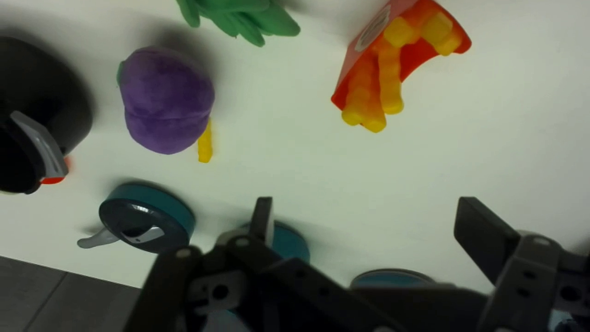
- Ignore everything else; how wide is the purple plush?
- It's about 6.4 centimeters across.
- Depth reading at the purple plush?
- Maybe 23.6 centimeters.
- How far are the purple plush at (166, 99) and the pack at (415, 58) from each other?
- My estimate is 16.4 centimeters.
